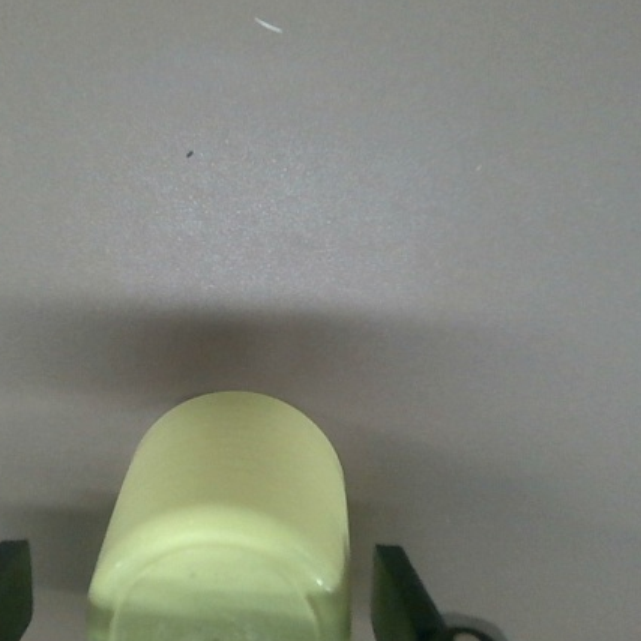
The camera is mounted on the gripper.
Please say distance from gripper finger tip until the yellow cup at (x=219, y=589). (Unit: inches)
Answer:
2.0 inches.
